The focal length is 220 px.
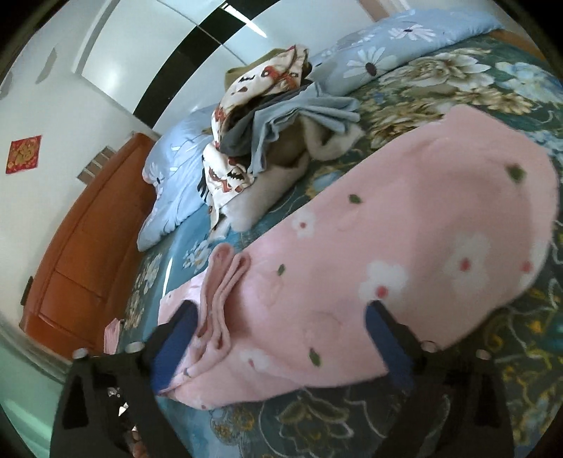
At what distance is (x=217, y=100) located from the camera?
4.747 feet

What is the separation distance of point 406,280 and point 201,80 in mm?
1903

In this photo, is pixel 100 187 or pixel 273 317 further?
pixel 100 187

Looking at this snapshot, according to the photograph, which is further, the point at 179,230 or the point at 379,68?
the point at 179,230

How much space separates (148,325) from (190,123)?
100.9 centimetres

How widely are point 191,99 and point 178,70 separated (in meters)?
0.309

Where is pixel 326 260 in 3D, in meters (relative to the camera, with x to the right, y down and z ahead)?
(0.042, 0.017, 0.198)

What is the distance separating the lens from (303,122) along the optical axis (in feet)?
1.001

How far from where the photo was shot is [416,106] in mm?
253

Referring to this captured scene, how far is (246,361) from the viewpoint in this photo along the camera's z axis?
0.650 ft

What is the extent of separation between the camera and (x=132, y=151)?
1.300 m

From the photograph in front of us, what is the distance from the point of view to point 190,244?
24.88 inches

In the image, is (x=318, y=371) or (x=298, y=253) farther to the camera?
(x=298, y=253)

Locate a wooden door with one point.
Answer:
(88,240)

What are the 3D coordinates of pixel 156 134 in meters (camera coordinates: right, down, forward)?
(-1.204, -1.050, 1.654)

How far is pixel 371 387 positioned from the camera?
0.135 metres

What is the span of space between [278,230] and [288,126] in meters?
0.173

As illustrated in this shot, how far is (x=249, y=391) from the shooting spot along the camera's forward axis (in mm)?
188
